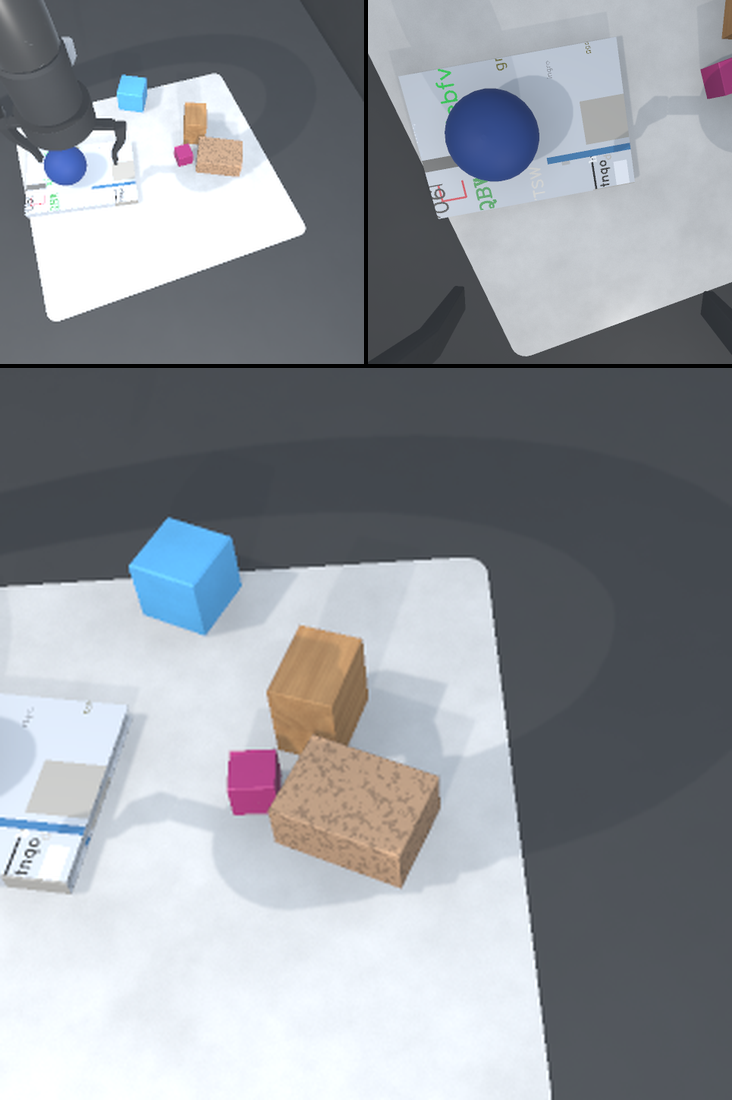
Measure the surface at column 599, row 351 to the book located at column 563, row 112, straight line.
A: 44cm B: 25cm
B
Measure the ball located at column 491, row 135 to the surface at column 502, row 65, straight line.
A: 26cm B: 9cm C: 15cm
B
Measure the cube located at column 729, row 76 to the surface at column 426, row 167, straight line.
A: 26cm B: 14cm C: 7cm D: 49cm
A
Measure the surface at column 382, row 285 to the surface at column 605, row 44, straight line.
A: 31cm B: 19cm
A
